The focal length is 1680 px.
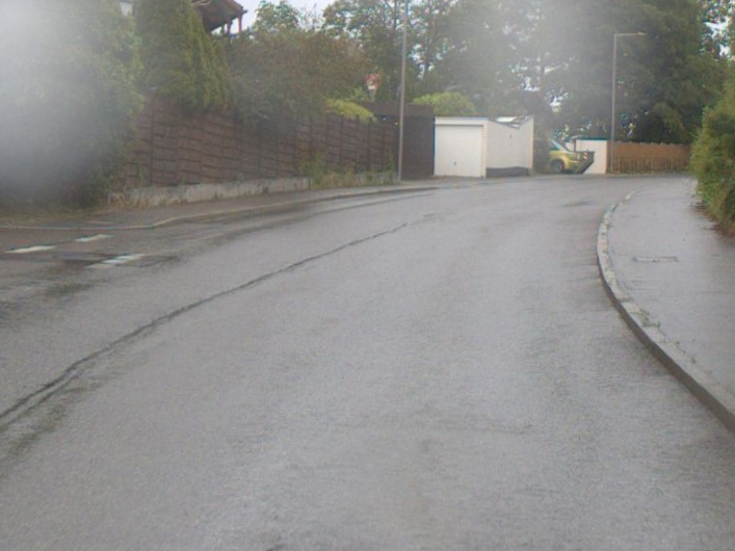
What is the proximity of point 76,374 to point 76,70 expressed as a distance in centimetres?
1614

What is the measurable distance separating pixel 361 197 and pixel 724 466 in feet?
127

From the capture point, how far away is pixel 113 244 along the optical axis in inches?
950

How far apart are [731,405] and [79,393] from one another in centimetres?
395

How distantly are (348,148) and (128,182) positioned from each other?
70.4 feet

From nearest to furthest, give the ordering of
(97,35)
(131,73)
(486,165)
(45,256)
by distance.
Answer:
1. (45,256)
2. (97,35)
3. (131,73)
4. (486,165)

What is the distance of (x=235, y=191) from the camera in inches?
1595

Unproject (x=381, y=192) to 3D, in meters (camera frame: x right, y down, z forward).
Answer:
(0.41, -2.40, 50.61)

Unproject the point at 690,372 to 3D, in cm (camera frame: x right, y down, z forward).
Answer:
(219, 63, 1143)

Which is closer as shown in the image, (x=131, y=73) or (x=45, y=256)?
(x=45, y=256)

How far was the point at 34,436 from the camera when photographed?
897cm

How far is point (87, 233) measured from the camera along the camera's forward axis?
2654 cm

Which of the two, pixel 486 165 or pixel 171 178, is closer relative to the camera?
pixel 171 178

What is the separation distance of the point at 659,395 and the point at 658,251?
516 inches

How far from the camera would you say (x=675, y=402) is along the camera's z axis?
1050 cm

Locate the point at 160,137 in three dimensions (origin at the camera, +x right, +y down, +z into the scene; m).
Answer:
(-4.30, -2.72, 34.82)

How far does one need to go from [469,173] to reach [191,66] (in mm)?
41007

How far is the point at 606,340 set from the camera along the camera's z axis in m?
13.8

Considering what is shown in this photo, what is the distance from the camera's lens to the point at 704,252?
23393mm

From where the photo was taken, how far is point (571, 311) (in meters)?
16.4

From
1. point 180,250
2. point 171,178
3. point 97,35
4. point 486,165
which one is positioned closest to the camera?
point 180,250

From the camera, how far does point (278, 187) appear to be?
44925 millimetres
